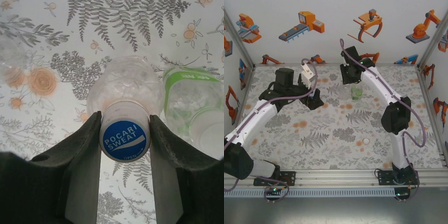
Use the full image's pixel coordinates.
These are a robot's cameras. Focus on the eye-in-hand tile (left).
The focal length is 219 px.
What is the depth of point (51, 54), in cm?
29.9
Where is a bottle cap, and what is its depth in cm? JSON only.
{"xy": [124, 140], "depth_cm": 12.2}
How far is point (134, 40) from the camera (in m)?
0.286
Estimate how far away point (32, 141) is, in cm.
33.4
